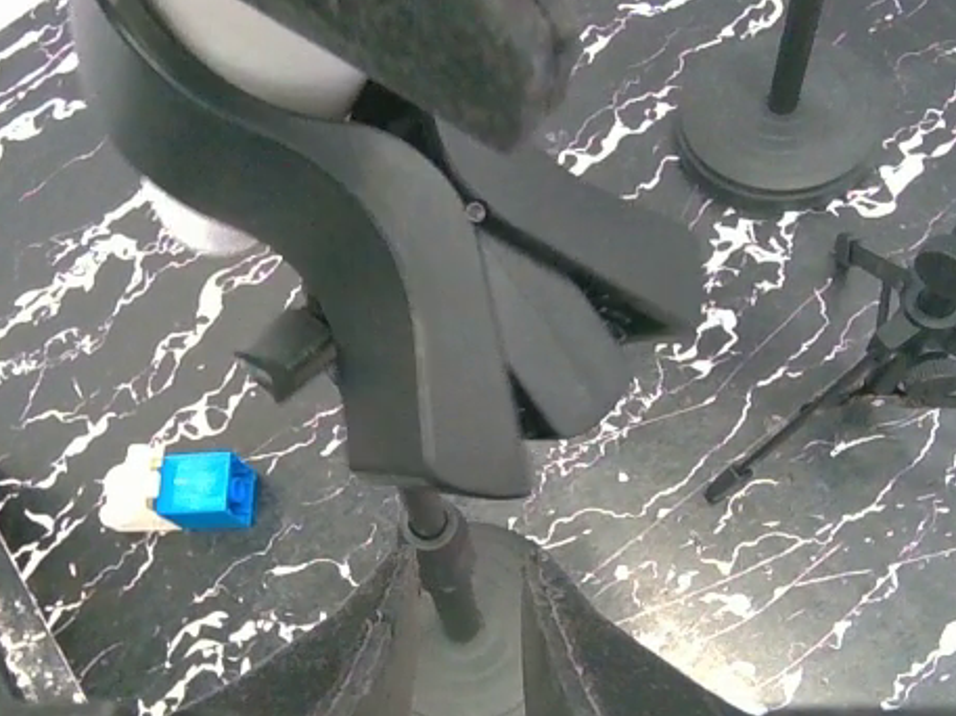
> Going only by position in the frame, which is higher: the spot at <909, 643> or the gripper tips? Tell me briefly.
The gripper tips are higher in the frame.
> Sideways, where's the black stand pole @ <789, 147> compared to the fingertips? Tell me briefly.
Estimate: 0.173m to the right.
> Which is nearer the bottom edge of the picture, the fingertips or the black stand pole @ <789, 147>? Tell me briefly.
The fingertips are closer to the bottom edge than the black stand pole @ <789, 147>.
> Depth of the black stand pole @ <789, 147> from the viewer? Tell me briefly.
0.448m.
